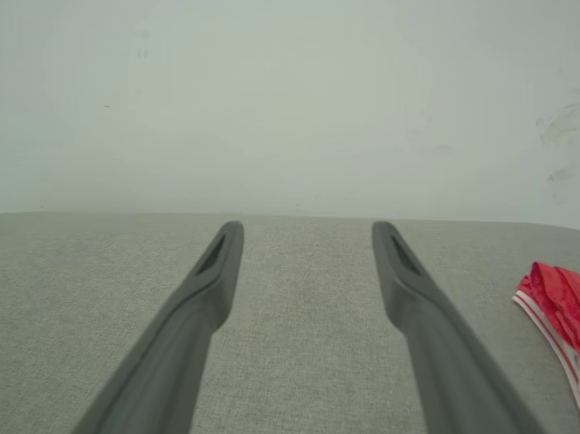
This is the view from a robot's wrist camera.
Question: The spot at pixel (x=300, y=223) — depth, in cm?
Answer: 47.8 centimeters

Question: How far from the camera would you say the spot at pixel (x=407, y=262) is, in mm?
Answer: 88 millimeters

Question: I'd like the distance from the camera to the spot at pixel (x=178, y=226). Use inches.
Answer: 19.4 inches

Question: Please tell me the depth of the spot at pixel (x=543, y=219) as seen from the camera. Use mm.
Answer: 579 millimeters

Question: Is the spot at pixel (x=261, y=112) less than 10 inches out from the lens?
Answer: no

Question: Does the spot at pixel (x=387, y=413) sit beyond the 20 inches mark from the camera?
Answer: no

